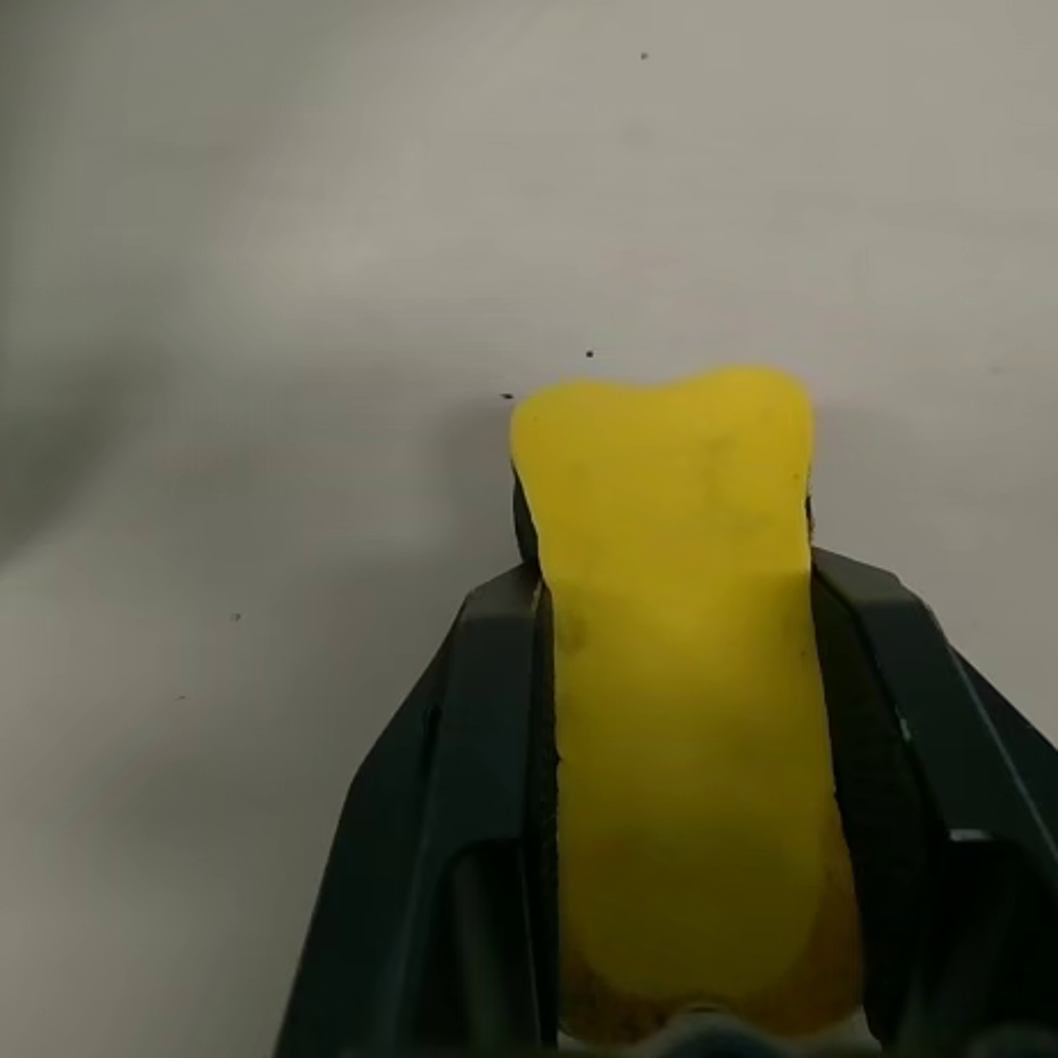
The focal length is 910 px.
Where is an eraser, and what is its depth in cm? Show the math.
Position in the image: (665, 498)
Endpoints: (659, 385), (714, 1007)
Size in pixels = √((714 − 659)² + (1007 − 385)²) = 624 px
Real size ≈ 6.2 cm
Depth = focal length × real size ÷ size in pixels = 910 × 6.2 ÷ 624 = 9.0 cm
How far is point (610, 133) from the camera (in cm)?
14.3
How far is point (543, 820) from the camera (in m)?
0.068
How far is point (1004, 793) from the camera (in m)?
0.063
